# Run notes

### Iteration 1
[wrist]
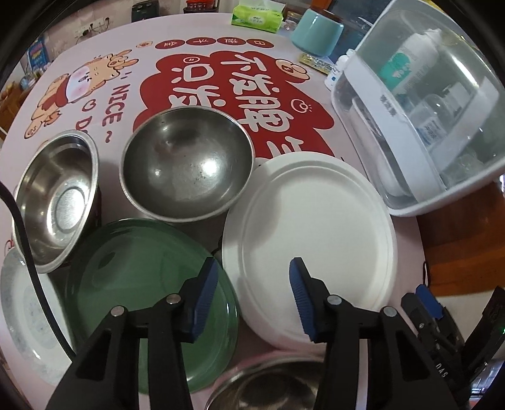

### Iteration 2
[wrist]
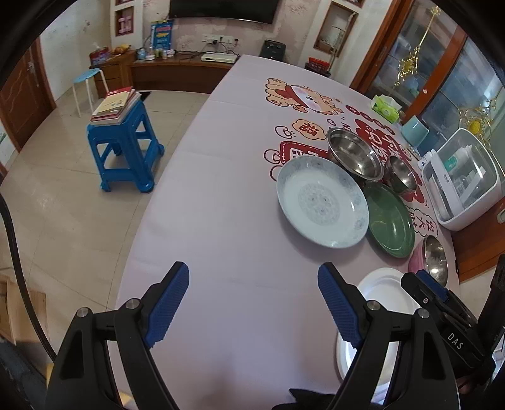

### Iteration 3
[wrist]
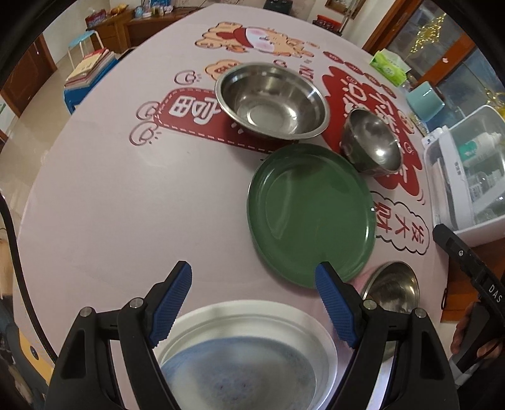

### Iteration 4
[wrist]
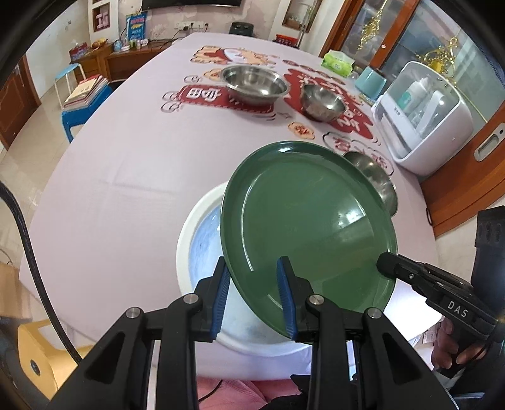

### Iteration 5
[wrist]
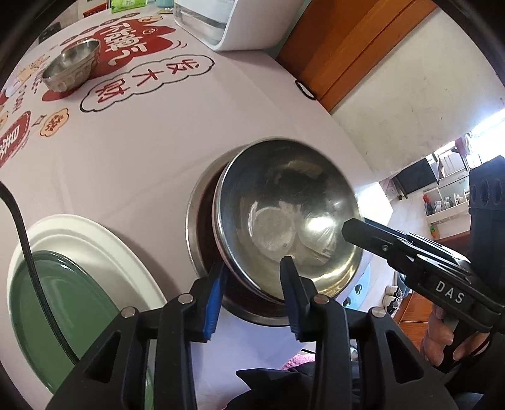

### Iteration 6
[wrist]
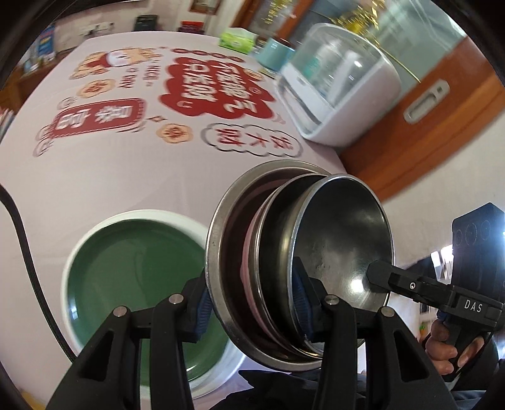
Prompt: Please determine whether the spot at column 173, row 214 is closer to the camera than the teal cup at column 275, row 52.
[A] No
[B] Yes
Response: B

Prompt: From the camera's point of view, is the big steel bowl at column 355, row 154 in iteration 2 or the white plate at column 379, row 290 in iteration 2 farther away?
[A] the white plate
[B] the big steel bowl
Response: B

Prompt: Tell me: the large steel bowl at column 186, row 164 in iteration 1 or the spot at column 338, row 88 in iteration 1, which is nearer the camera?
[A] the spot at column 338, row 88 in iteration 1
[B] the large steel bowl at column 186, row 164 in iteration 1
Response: B

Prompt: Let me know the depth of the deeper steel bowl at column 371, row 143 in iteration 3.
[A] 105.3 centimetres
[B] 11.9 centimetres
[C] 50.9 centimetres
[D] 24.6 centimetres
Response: D

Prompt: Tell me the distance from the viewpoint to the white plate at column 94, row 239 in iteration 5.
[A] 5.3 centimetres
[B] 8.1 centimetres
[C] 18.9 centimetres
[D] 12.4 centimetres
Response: D

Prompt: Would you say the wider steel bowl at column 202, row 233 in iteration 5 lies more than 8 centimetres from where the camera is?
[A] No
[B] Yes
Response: B

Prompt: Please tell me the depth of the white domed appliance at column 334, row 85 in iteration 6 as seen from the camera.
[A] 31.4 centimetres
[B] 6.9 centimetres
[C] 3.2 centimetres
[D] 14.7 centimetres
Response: A

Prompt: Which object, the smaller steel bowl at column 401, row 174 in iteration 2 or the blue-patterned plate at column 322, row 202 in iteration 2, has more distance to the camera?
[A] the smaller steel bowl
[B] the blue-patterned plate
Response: A

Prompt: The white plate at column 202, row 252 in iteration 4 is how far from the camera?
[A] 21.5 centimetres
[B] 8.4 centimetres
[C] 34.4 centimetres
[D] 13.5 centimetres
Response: A

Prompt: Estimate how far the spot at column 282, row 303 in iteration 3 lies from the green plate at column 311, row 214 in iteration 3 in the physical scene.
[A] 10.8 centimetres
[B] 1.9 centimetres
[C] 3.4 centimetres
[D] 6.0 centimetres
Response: A

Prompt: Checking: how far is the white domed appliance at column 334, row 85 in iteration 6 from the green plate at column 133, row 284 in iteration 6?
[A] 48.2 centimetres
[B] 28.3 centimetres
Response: A

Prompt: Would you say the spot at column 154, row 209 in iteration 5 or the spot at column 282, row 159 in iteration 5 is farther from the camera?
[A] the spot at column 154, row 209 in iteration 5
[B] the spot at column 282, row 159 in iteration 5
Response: A

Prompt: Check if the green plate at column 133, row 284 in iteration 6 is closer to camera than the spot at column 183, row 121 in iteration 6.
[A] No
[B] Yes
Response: B

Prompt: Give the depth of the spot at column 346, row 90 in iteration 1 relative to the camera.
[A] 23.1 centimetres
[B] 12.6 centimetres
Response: A

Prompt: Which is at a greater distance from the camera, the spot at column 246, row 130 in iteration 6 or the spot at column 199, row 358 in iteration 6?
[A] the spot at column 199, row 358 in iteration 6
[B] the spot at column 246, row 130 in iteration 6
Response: B

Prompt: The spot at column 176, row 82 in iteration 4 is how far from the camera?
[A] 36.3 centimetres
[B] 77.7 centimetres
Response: A

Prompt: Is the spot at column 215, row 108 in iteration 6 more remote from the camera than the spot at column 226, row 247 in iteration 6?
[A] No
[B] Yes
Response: B

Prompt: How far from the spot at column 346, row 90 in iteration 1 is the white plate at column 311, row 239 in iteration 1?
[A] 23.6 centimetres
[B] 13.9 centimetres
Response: A

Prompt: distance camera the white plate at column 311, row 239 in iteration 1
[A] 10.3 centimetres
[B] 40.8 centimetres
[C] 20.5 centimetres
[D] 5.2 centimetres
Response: C

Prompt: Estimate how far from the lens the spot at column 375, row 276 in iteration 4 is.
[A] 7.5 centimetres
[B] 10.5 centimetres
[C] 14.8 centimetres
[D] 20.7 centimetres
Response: C

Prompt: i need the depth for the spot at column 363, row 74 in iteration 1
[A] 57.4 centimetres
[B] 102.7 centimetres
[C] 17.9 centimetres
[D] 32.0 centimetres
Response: C

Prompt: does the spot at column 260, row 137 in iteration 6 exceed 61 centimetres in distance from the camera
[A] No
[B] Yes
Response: A

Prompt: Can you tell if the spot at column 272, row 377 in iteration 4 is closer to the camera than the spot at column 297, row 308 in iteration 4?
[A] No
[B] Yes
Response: A

